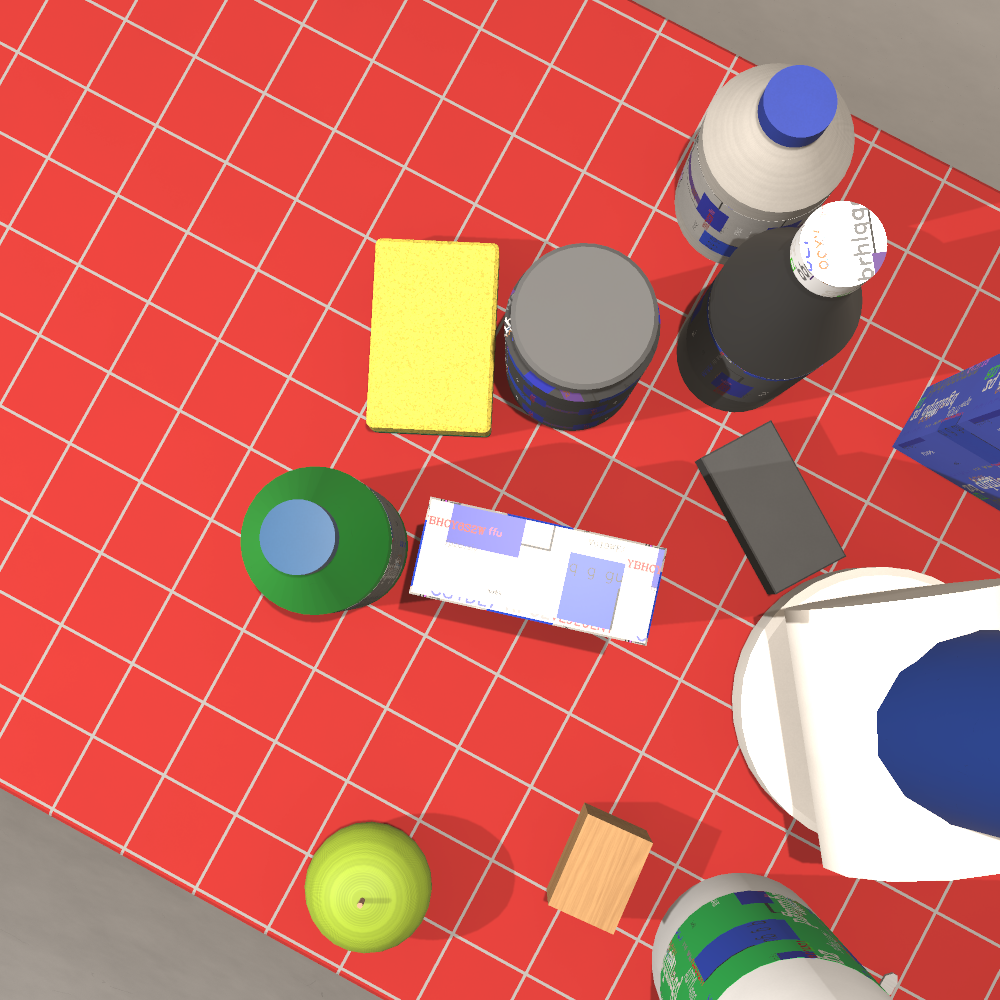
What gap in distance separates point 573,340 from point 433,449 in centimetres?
15.8

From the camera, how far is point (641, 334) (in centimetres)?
56.3

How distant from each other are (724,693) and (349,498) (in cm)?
23.2

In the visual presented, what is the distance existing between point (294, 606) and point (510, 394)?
0.180 meters

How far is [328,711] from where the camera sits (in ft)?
2.282

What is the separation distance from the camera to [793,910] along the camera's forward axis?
618 millimetres

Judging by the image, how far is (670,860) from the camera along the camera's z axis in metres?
0.689

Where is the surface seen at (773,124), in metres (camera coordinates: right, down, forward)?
(0.111, -0.152, 0.557)

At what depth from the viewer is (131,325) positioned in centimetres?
70.8

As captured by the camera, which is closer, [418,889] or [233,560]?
[418,889]

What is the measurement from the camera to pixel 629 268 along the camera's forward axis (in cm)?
56.5

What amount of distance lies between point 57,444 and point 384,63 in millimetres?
259

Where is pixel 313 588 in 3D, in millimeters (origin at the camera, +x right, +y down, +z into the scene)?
(-77, 37, 573)

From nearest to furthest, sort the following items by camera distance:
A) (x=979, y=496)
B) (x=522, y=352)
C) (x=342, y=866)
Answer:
(x=522, y=352), (x=342, y=866), (x=979, y=496)

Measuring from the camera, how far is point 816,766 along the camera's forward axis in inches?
23.14

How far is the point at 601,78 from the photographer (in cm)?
71.3

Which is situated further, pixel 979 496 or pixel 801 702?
pixel 979 496
